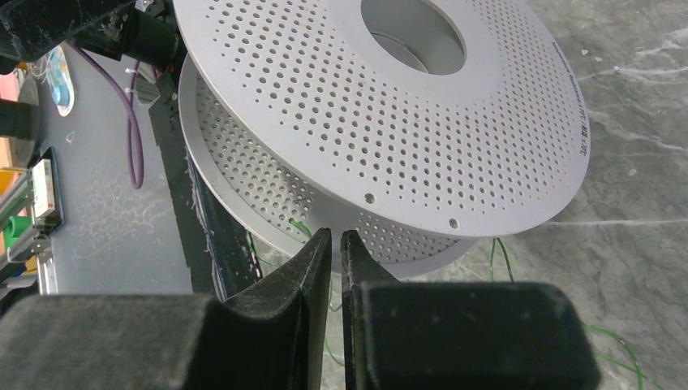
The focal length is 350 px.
1. For someone facing the camera, would it be right to tell them the white perforated disc at <448, 149> is on their left compared to the white perforated plastic spool at <264, 194>?
Yes.
2. If the image were rotated 90 degrees clockwise, would the white perforated disc at <448, 149> be below or above the white perforated plastic spool at <264, 194>?
Below.
